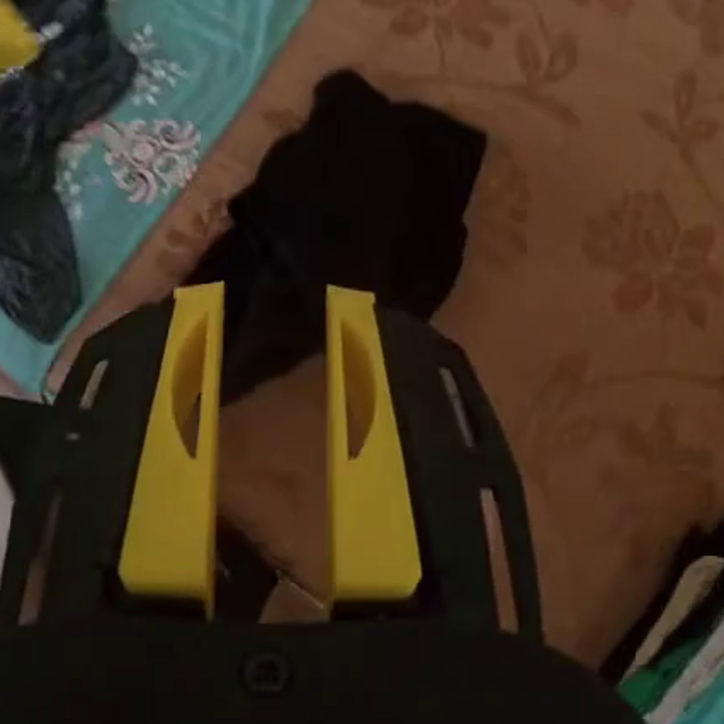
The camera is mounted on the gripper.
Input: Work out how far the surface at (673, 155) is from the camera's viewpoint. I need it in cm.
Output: Roughly 48.7 cm.
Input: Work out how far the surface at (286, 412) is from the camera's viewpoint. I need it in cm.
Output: Roughly 46.2 cm.
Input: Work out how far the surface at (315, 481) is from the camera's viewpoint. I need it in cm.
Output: Roughly 45.9 cm.
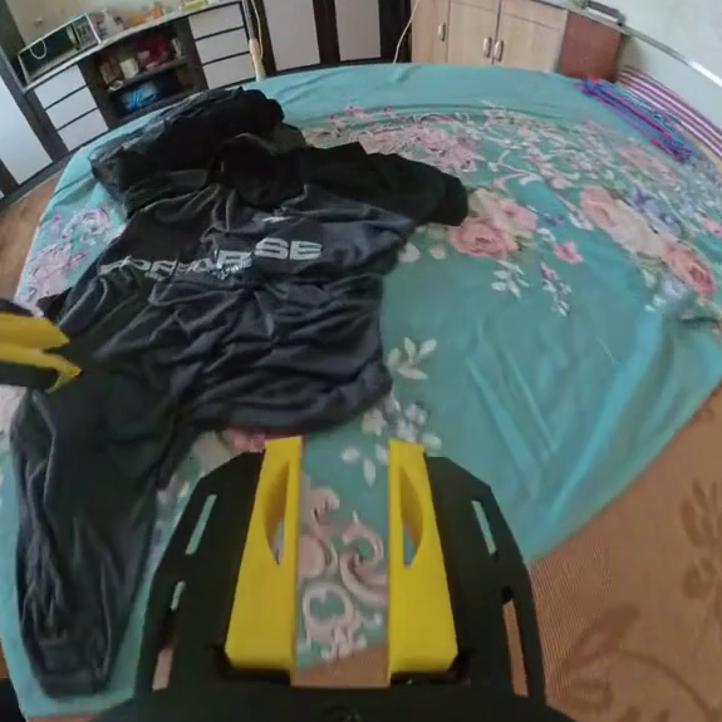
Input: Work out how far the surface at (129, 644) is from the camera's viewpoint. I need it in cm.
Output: Roughly 15.7 cm.
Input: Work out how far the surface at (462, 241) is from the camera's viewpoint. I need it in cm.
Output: Roughly 36.8 cm.
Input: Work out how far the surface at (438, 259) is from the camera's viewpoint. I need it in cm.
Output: Roughly 35.2 cm.
